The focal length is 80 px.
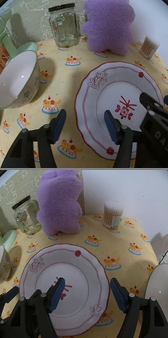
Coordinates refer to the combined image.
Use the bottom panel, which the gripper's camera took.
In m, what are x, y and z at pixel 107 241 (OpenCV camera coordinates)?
(0.059, -0.031, 0.199)

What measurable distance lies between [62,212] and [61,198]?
3.6cm

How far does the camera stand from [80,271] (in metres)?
0.154

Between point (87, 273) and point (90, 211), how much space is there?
238mm

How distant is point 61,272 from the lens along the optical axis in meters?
0.157

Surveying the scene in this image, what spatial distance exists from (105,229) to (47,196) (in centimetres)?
18.8

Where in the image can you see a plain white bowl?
(164, 293)

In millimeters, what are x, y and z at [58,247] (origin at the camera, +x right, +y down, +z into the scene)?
(-52, -14, 161)

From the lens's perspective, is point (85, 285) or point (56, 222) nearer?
point (85, 285)

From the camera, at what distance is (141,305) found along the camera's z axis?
2.10 inches

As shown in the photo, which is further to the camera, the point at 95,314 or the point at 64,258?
the point at 64,258

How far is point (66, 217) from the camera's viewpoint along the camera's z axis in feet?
0.569

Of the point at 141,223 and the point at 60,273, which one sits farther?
the point at 141,223

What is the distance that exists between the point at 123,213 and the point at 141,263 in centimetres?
21.8

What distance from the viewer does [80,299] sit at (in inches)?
5.04

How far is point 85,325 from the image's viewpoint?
8.3cm

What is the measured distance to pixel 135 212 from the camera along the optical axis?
25.1 cm

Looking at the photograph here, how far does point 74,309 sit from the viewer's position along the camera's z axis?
0.397 feet
